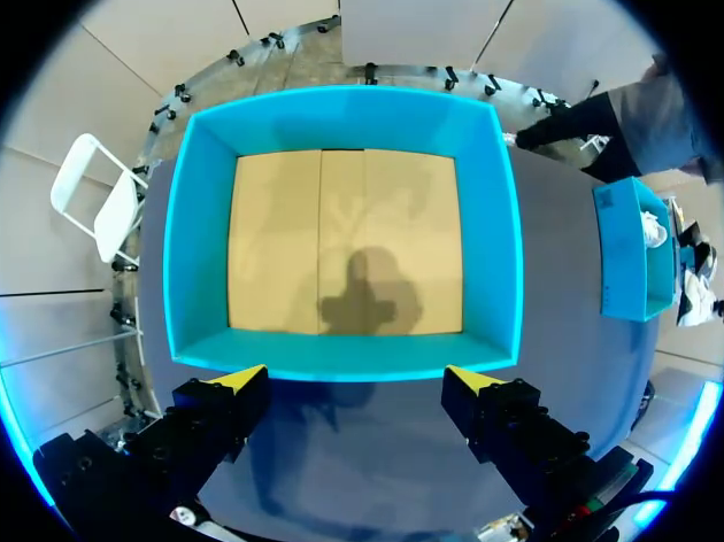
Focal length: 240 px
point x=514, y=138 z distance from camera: 44.9 inches.
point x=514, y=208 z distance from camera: 8.3 inches.
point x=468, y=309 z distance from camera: 12.8 inches.
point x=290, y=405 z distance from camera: 13.2 inches.
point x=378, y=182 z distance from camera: 13.5 inches.
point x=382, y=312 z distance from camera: 13.3 inches.
